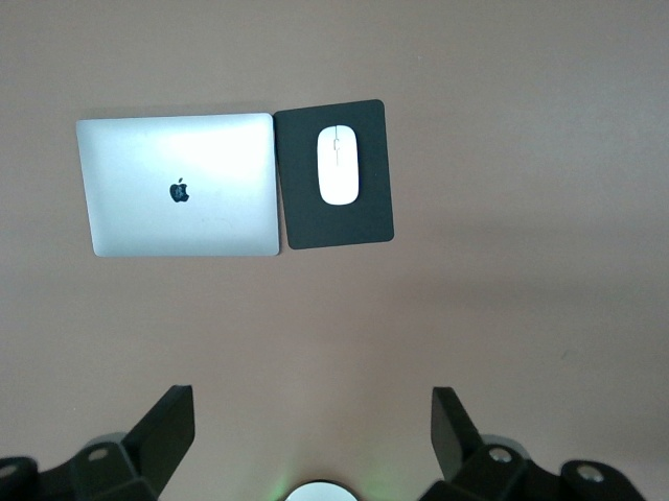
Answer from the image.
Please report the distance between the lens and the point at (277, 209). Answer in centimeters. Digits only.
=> 61.9
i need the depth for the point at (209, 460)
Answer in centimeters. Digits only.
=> 71.7
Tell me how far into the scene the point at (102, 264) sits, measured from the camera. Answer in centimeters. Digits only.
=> 65.7
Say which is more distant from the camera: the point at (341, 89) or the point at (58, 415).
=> point at (58, 415)
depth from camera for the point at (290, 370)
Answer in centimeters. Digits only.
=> 67.3
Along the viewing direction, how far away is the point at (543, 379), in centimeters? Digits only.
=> 64.9
